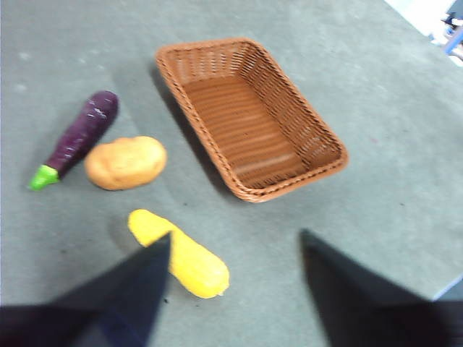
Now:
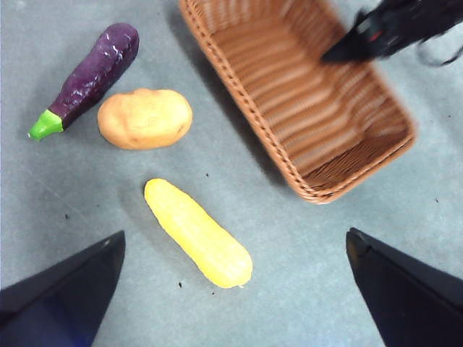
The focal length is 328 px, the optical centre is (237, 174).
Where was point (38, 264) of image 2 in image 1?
[40, 293]
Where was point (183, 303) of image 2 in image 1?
[170, 317]
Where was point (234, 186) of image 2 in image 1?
[209, 211]
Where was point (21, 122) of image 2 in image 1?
[22, 178]
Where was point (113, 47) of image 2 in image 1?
[97, 109]
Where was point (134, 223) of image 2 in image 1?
[122, 251]
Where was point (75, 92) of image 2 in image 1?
[66, 148]
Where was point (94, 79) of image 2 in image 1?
[82, 136]
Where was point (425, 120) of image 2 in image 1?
[382, 137]
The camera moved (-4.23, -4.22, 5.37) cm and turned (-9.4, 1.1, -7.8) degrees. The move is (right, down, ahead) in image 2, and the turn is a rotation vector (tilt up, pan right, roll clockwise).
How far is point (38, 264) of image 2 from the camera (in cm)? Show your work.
Same point in image 1: (40, 293)
Lens distortion: small
With the camera's turn undone = (40, 293) rotated by (9.4, -1.1, 7.8) degrees = (29, 209)
Parallax in y = 209 − 264 = -55 px
Pixels from centre = 209 − 174 = 35 px
Depth = (focal length × move down − pixels from centre × move ahead) / parallax = (328 × (-4.22) − 35 × 5.37) / (-55) = (-1384.16 − 187.95) / (-55) = -1572.11 / (-55) = 28.6 cm
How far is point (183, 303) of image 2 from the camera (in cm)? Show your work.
Same point in image 1: (170, 317)
Lens distortion: small
With the camera's turn undone = (170, 317) rotated by (9.4, -1.1, 7.8) degrees = (153, 247)
Parallax in y = 247 − 303 = -56 px
Pixels from centre = 247 − 174 = 73 px
Depth = (focal length × move down − pixels from centre × move ahead) / parallax = (328 × (-4.22) − 73 × 5.37) / (-56) = (-1384.16 − 392.01) / (-56) = -1776.17 / (-56) = 31.7 cm
